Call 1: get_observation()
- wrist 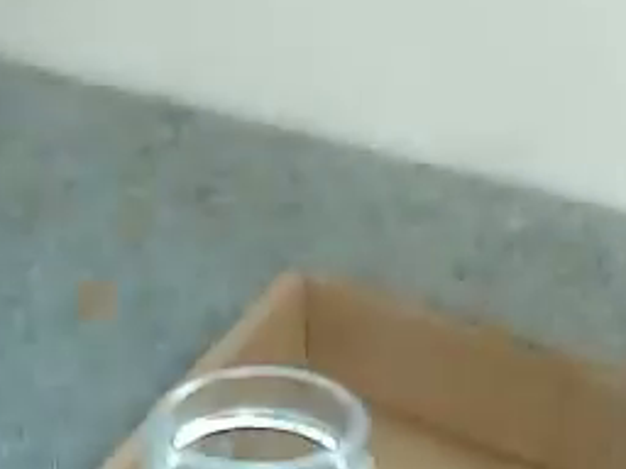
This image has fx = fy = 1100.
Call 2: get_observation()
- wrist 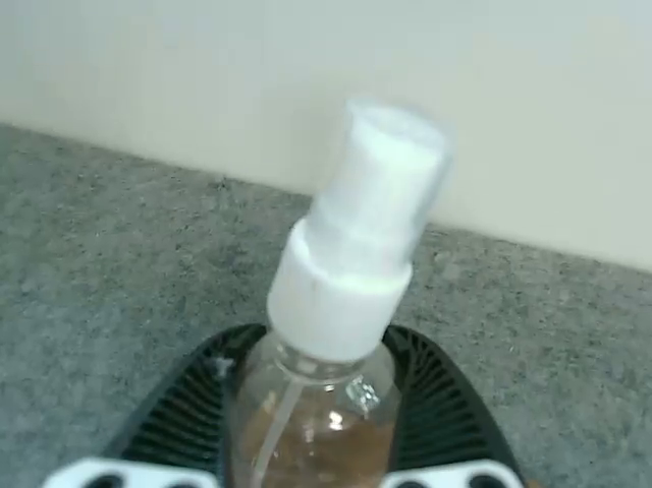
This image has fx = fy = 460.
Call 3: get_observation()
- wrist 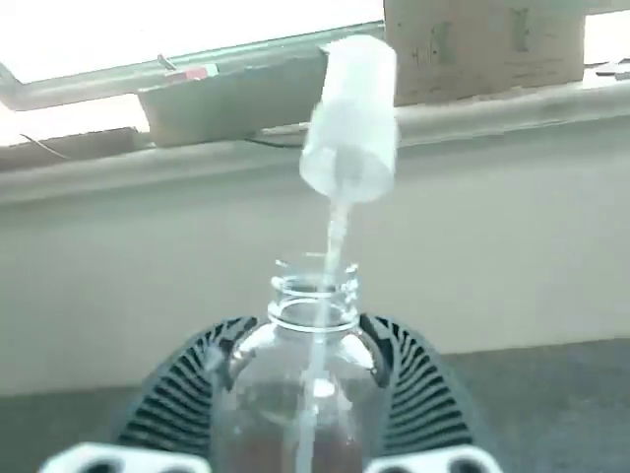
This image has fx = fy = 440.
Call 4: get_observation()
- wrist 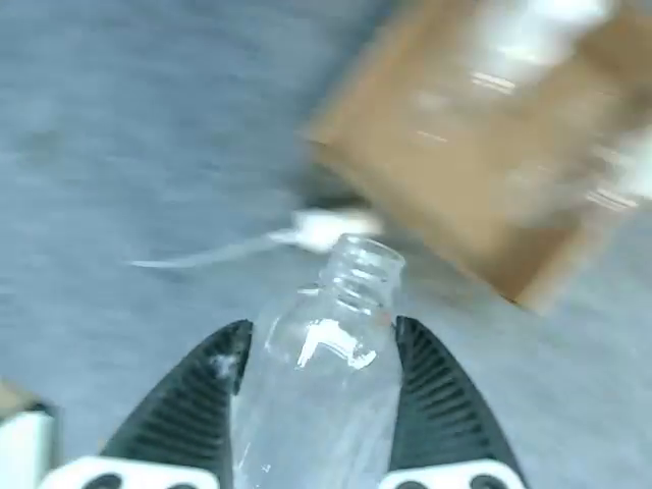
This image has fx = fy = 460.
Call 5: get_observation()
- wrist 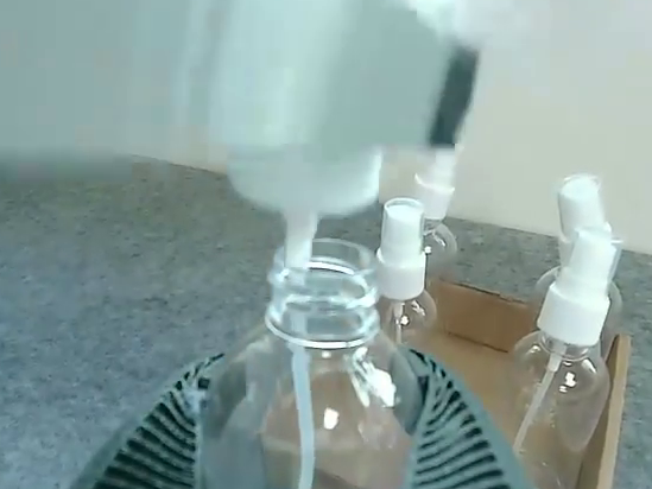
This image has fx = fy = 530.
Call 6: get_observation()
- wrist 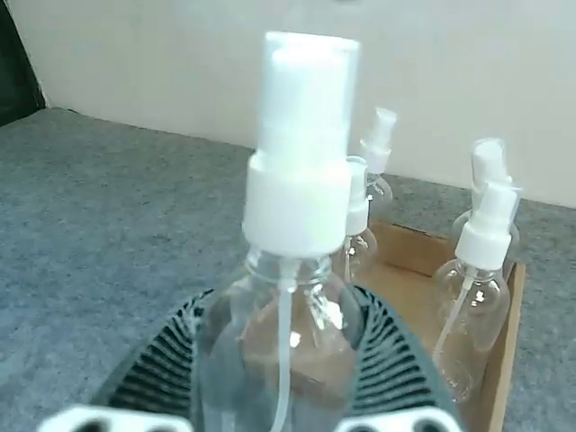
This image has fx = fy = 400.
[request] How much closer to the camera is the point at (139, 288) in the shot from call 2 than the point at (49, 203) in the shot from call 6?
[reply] 21.8cm
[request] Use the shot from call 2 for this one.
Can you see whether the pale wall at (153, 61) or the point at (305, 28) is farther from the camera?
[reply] the pale wall at (153, 61)
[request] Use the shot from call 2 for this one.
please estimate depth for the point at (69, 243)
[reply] 25.6cm
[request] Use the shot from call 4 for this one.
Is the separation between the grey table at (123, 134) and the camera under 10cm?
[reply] no
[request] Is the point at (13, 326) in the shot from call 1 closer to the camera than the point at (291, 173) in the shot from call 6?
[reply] no
